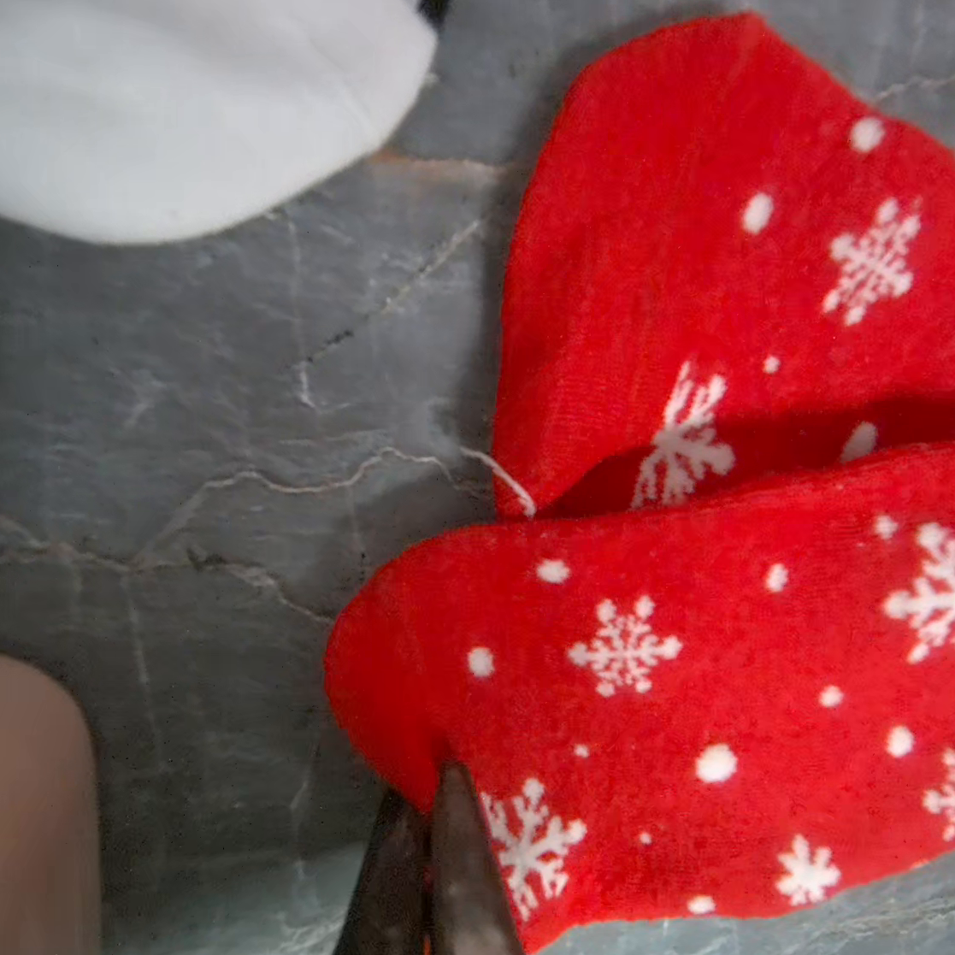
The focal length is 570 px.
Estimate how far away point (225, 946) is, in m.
0.095
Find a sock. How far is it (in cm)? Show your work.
Pixel: (786, 686)
Edges: (776, 479), (850, 886)
Apparent size = sqrt((850 - 776)^2 + (886 - 479)^2) = 414 px
Real size ≈ 7.4 cm
Depth = focal length * real size / apparent size = 570 * 7.4 / 414 = 10.2 cm
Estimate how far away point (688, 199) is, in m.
0.084
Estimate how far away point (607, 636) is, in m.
0.087
